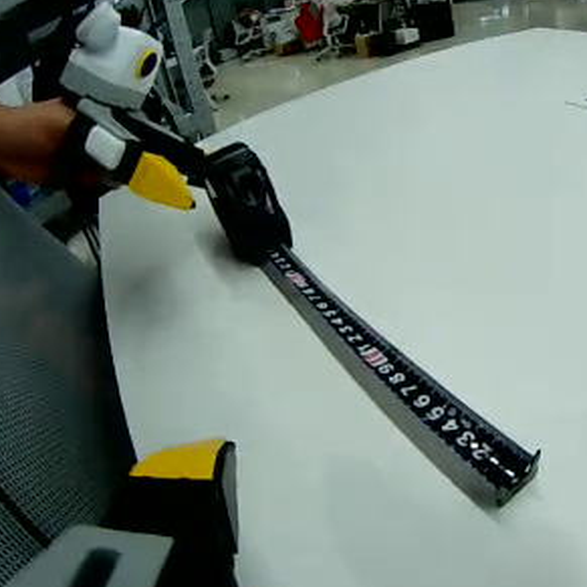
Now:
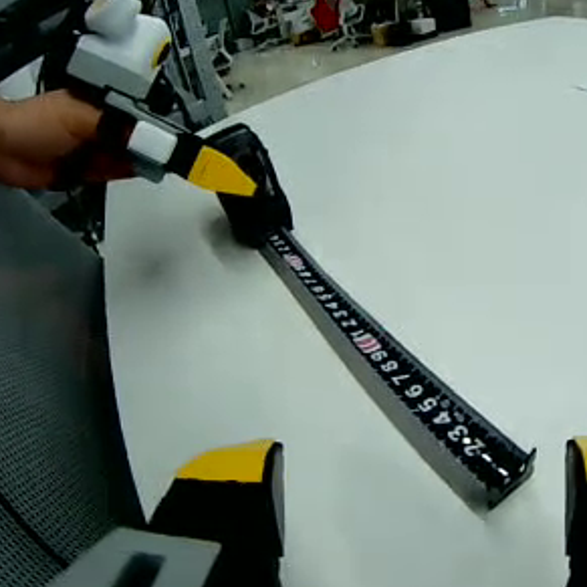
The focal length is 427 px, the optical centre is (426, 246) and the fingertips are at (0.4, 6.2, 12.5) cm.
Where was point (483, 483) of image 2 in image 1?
[492, 484]
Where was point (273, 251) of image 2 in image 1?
[274, 268]
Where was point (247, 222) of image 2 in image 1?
[246, 240]
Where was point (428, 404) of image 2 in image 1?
[436, 413]
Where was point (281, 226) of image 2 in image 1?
[281, 244]
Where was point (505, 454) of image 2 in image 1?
[511, 457]
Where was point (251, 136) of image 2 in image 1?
[250, 155]
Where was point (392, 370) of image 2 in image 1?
[399, 381]
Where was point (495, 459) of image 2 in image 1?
[502, 462]
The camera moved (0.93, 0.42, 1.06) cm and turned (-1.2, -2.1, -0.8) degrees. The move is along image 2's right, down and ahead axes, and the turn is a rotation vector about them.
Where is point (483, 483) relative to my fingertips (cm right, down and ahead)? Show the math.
In image 1: (492, 484)
Lens distortion: large, but it mostly cancels out here
Corrected for the turn = (492, 484) rotated by (1.2, 2.1, 0.8) degrees = (504, 475)
Shift in x = 504 - 483 = 21 px
Pixels from centre = 504 - 426 = 78 px
Depth = (focal length * move right - pixels from centre * move ahead) / shift = (427 * 0.93 - 78 * 1.06) / 21 = (397.11 - 82.68) / 21 = 314.43 / 21 = 15.0 cm
Right of the camera: about 2.2 cm
Down from the camera: about 9.4 cm
Offset = (right, down, depth) - fingertips = (2.2, 9.4, 15.0) - (0.4, 6.2, 12.5) = (1.8, 3.2, 2.5) cm
Between the fingers? no
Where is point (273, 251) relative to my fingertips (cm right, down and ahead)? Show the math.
In image 1: (274, 268)
Lens distortion: small
Corrected for the turn = (274, 268) rotated by (1.2, 2.1, 0.8) degrees = (291, 257)
Shift in x = 291 - 273 = 18 px
Pixels from centre = 291 - 426 = -135 px
Depth = (focal length * move right - pixels from centre * move ahead) / shift = (427 * 0.93 - (-135) * 1.06) / 18 = (397.11 - (-143.1)) / 18 = 540.21 / 18 = 30.0 cm
Right of the camera: about -11.3 cm
Down from the camera: about 0.4 cm
Offset = (right, down, depth) - fingertips = (-11.3, 0.4, 30.0) - (0.4, 6.2, 12.5) = (-11.7, -5.8, 17.5) cm
Between the fingers? no
